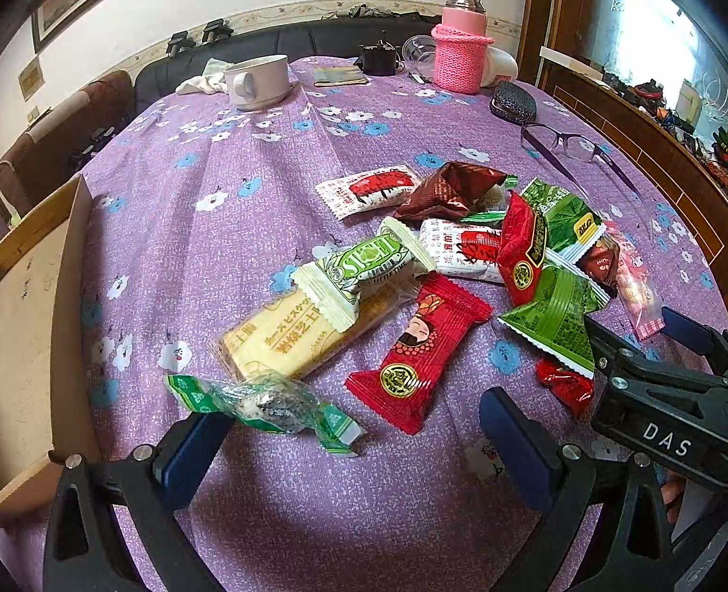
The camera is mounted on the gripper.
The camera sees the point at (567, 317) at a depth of 0.104 m.
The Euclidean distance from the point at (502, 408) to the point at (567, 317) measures 0.053 m.
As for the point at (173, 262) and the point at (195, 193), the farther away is the point at (195, 193).
